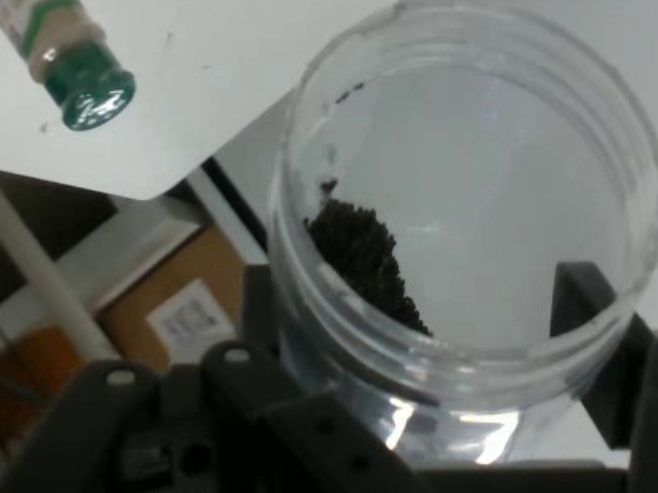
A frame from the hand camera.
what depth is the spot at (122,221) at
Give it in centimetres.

approximately 128.4 cm

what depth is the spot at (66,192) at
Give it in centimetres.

approximately 146.1 cm

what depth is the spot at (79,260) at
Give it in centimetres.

approximately 129.8 cm

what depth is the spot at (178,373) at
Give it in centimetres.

approximately 14.9 cm

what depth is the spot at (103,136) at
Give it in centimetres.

approximately 70.6 cm

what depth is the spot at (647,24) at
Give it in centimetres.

approximately 109.0 cm

